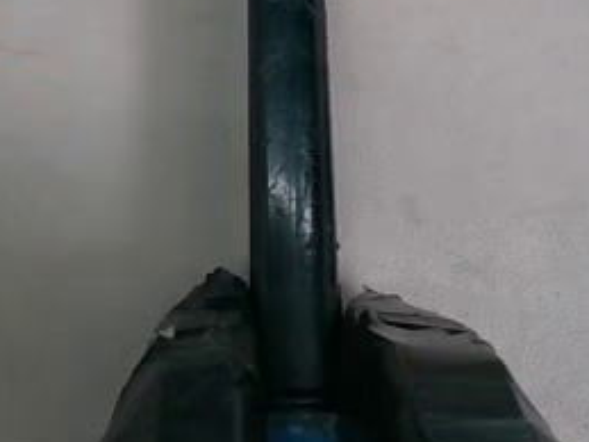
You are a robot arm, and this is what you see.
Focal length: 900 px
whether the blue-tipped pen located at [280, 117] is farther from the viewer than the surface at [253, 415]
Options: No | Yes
Yes
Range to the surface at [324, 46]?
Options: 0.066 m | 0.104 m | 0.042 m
0.104 m
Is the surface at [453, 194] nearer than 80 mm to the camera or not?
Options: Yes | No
No
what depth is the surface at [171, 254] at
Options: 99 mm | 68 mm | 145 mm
99 mm
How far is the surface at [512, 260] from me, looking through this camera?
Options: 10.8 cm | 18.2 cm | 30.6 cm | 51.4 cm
10.8 cm
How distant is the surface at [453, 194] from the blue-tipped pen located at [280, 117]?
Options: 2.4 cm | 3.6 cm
2.4 cm
